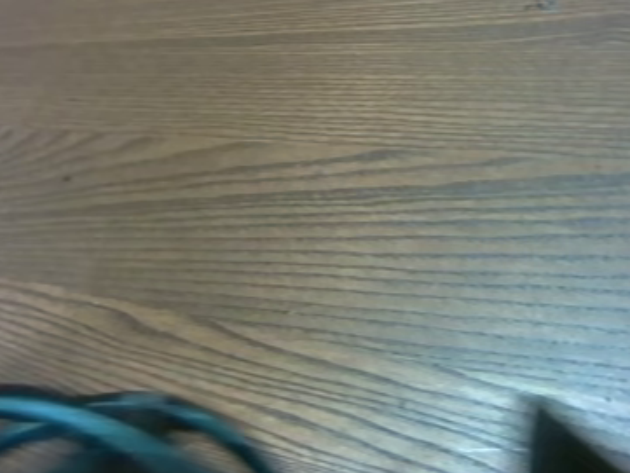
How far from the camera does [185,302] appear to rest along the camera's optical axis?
34.4 cm

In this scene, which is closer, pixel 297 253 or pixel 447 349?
pixel 447 349

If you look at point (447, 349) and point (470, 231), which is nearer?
point (447, 349)

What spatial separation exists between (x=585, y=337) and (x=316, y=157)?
7.25 inches

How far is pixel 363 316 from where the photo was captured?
300 millimetres

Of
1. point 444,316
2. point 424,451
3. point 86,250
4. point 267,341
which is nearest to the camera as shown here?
point 424,451

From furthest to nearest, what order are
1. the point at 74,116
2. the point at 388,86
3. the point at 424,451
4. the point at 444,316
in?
the point at 74,116, the point at 388,86, the point at 444,316, the point at 424,451

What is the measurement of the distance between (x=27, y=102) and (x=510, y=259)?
1.359 feet

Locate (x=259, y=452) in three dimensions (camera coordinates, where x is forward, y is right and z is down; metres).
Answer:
(0.291, -0.027, 0.109)

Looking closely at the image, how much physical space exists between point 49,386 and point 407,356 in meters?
0.221

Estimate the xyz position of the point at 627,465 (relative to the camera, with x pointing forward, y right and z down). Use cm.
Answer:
(23.1, 13.1, 9.6)

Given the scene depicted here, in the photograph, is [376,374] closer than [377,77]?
Yes

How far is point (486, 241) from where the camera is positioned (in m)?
0.291

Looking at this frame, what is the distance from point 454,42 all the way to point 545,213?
5.23 inches

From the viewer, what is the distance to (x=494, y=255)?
11.29 inches

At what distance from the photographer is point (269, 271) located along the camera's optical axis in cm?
33.1

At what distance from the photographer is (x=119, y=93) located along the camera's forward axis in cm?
44.6

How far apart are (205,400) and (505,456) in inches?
6.19

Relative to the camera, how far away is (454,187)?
1.019 ft

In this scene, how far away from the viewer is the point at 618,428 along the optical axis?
0.778 ft

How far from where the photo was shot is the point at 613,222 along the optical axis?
27.1cm

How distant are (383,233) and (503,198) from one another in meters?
0.068

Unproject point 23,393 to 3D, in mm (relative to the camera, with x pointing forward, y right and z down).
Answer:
(359, -177, 95)
